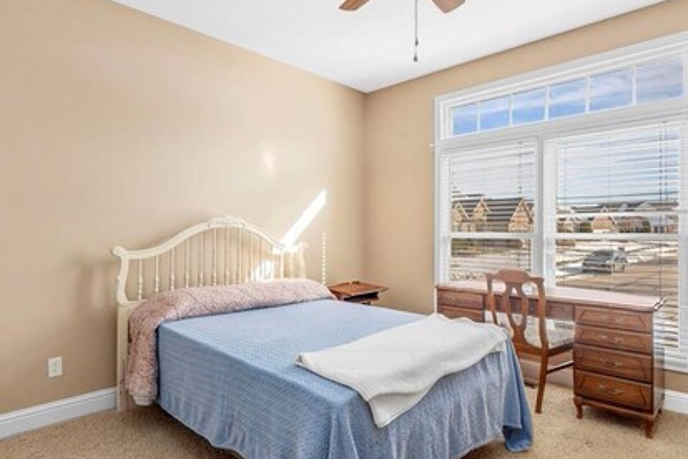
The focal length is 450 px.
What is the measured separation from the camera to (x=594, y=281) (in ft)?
11.3

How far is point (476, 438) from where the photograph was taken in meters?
2.13

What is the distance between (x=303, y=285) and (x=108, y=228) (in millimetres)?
1442

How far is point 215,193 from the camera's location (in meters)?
3.48

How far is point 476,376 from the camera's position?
2.15 m

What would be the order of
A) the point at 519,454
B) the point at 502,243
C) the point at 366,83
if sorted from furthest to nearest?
the point at 366,83, the point at 502,243, the point at 519,454

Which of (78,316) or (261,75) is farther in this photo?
(261,75)

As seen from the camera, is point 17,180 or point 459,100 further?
point 459,100

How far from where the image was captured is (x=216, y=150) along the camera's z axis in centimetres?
350

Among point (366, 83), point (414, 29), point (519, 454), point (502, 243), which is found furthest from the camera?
point (366, 83)

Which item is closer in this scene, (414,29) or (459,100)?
(414,29)

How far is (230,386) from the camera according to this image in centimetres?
197

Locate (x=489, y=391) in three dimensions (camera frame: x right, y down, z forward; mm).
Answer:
(708, 798, 2220)

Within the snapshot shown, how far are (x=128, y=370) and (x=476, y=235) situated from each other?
3.00 metres

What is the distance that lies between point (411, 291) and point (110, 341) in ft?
9.01

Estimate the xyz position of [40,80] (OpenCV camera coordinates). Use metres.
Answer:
(-1.81, -0.89, 2.59)

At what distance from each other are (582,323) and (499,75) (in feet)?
7.03

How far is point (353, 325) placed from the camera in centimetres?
262

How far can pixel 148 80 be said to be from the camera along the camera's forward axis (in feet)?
10.1

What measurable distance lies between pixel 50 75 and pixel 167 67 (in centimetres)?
79

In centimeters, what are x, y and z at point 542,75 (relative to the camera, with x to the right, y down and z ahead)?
(154, -120, 363)

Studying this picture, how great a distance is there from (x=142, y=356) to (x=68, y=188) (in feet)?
3.75

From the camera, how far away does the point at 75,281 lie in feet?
8.88
